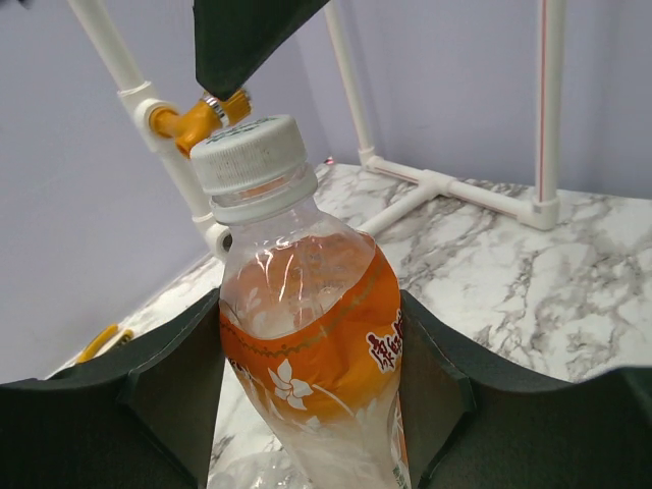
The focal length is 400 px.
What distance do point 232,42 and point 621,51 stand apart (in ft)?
1.90

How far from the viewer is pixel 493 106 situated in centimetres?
64.6

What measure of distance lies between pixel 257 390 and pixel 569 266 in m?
0.49

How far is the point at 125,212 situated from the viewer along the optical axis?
0.64m

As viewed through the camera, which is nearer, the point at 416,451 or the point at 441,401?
the point at 441,401

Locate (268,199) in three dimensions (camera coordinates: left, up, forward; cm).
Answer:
(1.6, 1.3, 10.3)

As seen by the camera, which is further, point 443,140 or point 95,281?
point 443,140

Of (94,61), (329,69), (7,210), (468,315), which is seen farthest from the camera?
(329,69)

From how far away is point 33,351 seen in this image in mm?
582

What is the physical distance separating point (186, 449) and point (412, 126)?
75.4cm

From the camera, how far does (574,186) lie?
64.4 centimetres

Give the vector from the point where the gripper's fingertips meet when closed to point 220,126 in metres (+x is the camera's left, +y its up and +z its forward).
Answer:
(0.086, 0.123, 0.190)

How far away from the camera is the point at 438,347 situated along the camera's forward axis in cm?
9.1

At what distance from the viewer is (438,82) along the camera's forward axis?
2.225 ft

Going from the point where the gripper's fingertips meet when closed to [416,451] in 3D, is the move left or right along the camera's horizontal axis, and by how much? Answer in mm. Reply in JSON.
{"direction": "right", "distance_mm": 30}

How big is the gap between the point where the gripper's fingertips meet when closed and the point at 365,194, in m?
0.63

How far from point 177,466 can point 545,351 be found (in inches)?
16.12

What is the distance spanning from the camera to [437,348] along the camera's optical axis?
0.297 feet

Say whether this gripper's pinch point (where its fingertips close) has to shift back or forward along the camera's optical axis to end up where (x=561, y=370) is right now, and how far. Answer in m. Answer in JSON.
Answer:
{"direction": "forward", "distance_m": 0.238}

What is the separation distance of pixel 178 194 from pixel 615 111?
2.245 feet

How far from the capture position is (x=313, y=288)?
108 millimetres

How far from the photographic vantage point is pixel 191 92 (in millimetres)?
671

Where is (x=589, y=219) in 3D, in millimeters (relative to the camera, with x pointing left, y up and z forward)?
(-356, 41, 541)

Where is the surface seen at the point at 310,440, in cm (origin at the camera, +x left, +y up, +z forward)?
(0.6, -5.6, 11.7)

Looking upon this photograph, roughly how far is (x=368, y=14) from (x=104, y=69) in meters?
0.43

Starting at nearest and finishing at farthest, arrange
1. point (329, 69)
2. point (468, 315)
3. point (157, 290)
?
1. point (468, 315)
2. point (157, 290)
3. point (329, 69)

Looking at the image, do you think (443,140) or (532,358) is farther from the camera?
(443,140)
